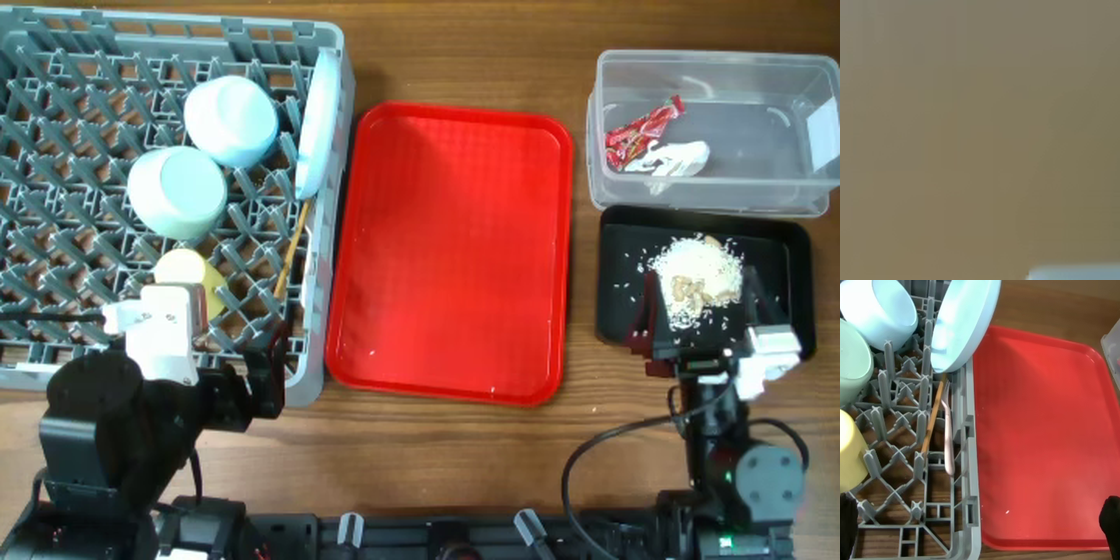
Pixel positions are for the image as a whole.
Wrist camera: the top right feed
Pixel (847, 266) or pixel (1114, 2), farther from camera?
pixel (847, 266)
What is the direct line distance between pixel (1094, 196) and pixel (949, 154)?
approximately 17.7 cm
How far is pixel (1114, 2) located from pixel (847, 266)?
approximately 45.3 cm
I need to know: is pixel (1094, 196) over 35 cm from the camera? Reply YES or NO.
YES
What distance separates pixel (933, 249) from the camera?
approximately 65.4 cm
How far are pixel (860, 41) and pixel (1036, 122) from each other?
approximately 22.2 cm
How far does the camera sit from pixel (860, 41)?
approximately 62.1 cm
How much distance separates the camera from pixel (1036, 122)?
approximately 60.5 cm
